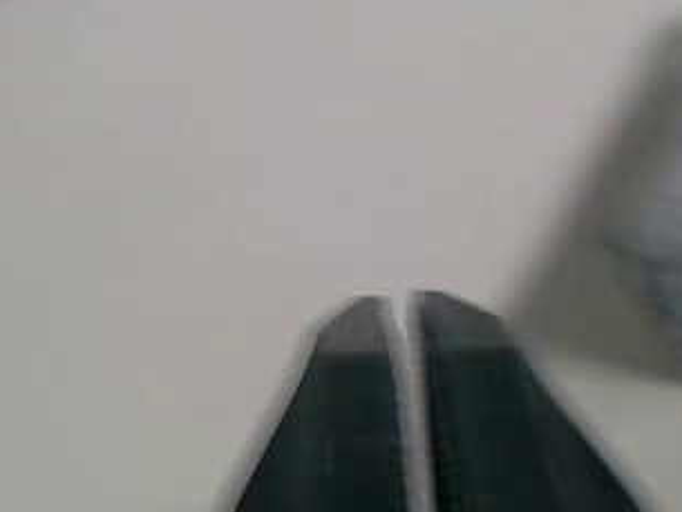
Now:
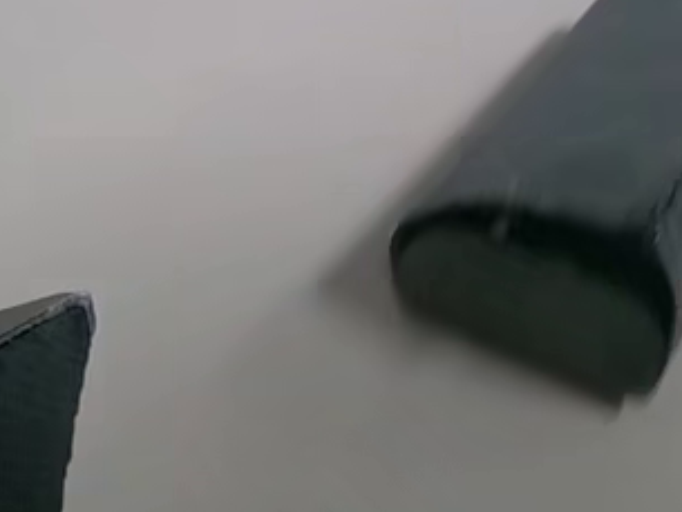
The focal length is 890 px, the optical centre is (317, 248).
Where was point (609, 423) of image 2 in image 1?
out of view
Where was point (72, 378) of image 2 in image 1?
on the gripper
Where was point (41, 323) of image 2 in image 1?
on the gripper
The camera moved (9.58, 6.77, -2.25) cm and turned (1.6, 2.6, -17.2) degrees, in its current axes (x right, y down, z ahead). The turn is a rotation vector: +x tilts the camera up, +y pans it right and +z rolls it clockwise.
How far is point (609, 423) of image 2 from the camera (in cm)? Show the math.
Match in image 1: out of view, so can't triangulate
Estimated depth: about 17.9 cm
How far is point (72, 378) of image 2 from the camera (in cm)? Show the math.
Match in image 1: it moves with the camera, so can't triangulate
Estimated depth: about 9.5 cm
